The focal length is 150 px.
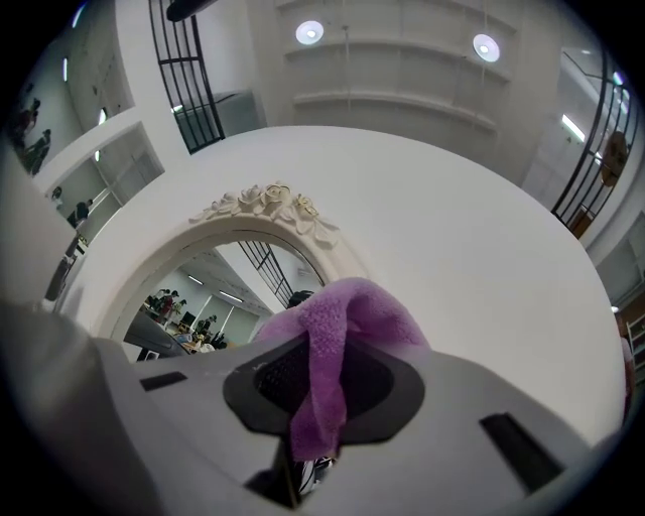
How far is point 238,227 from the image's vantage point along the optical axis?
0.258 m

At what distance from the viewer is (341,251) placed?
0.572 ft

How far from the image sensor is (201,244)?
0.268 meters

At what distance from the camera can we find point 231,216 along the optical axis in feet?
0.801

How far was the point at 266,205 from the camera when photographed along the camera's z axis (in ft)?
0.755

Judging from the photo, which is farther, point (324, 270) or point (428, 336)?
point (324, 270)

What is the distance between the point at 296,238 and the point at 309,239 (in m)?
0.021

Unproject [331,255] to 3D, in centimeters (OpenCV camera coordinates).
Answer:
(0.5, -0.2, 17.3)

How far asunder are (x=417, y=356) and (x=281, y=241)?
0.233m

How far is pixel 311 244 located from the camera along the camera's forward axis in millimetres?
187

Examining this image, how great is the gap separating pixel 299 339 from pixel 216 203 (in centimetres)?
30.3

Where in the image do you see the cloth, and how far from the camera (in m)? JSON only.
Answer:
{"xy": [331, 348], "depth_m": 0.086}

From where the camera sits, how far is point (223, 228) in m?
0.259

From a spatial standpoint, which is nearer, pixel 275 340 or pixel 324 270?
pixel 275 340

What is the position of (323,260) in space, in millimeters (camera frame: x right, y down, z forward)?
(-4, 4, 171)

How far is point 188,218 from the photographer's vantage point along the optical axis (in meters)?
0.244

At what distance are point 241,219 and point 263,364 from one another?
0.251m

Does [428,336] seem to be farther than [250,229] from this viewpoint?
No
